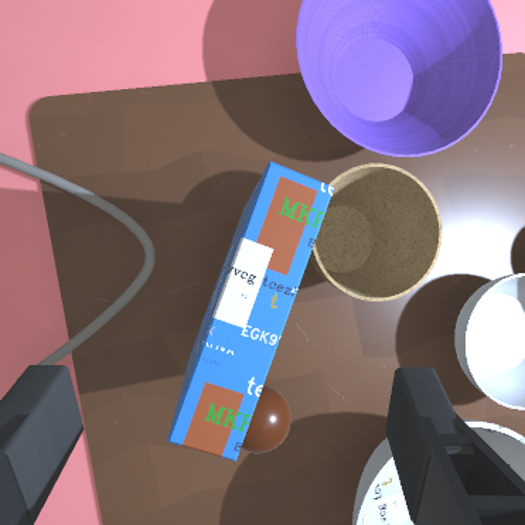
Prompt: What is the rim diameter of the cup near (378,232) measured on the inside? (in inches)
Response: 2.7

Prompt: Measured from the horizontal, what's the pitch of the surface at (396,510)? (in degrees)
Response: 0

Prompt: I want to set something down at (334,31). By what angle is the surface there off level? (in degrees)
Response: 51

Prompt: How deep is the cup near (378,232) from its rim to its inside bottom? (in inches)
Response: 2.6

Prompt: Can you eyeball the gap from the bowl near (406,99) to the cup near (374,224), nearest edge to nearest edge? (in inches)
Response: 0.5

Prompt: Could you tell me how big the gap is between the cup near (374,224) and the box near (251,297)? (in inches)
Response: 0.3

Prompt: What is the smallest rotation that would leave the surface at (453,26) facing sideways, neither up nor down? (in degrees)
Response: 36

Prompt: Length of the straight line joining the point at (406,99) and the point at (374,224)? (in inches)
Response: 3.5

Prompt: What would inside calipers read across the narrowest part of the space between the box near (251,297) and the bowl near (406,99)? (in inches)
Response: 2.1

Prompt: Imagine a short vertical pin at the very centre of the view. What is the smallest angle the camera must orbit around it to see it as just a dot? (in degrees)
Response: 6

